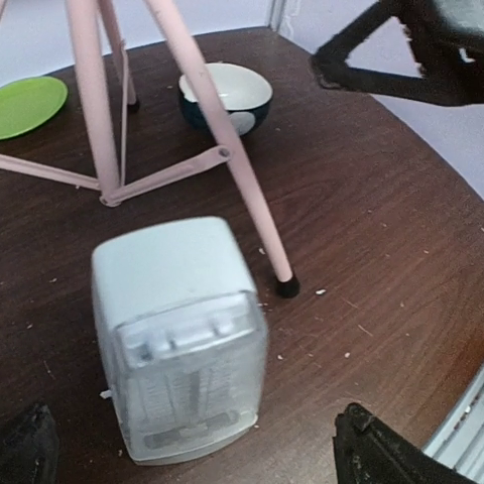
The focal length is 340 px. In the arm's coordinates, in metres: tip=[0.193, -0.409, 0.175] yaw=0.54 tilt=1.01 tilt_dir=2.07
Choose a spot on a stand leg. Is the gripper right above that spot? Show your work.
Stand leg: at (187, 52)
Where the gripper would land: (179, 441)
Error right in the image ≈ -0.009 m (measured parallel to the ground, though from here the point appears right of the landing spot)
Error up in the image ≈ 0.163 m
Image right, in the arm's axes = (cos(yaw), sin(yaw)) = (cos(0.54), sin(0.54)) = (0.858, 0.514)
Image up, in the arm's axes = (-sin(yaw), cos(yaw)) = (-0.514, 0.858)
Move = error right × image right + error up × image up = -0.009 × (0.858, 0.514) + 0.163 × (-0.514, 0.858) = (-0.092, 0.135) m
Target = tip + move = (0.193, -0.409) + (-0.092, 0.135) = (0.101, -0.274) m
Distance to move = √((-0.092)² + 0.135²) = 0.163 m
Lined up (within 0.02 m)? 0.163 ≥ 0.02, so no
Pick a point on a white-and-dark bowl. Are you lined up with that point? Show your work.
White-and-dark bowl: at (245, 91)
Where the gripper would land: (179, 441)
Error right in the image ≈ 0.070 m
Error up in the image ≈ 0.385 m
Image right, in the arm's axes = (cos(yaw), sin(yaw)) = (cos(0.54), sin(0.54)) = (0.858, 0.514)
Image up, in the arm's axes = (-sin(yaw), cos(yaw)) = (-0.514, 0.858)
Move = error right × image right + error up × image up = 0.070 × (0.858, 0.514) + 0.385 × (-0.514, 0.858) = (-0.138, 0.366) m
Target = tip + move = (0.193, -0.409) + (-0.138, 0.366) = (0.055, -0.043) m
Distance to move = √((-0.138)² + 0.366²) = 0.391 m
Lined up (within 0.02 m)? 0.391 ≥ 0.02, so no
